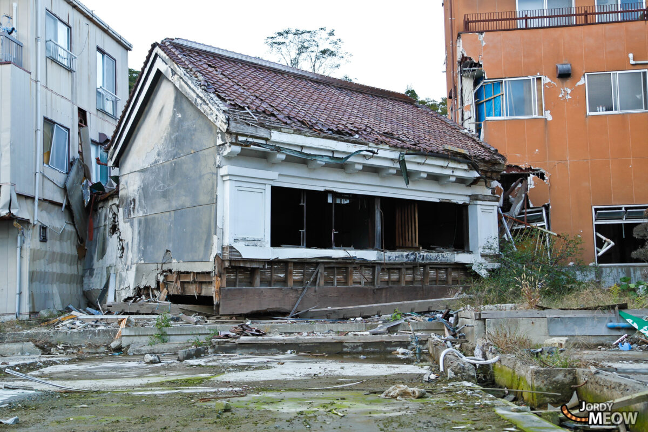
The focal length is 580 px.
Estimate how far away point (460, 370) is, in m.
6.398
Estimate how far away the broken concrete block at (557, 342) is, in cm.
716.4
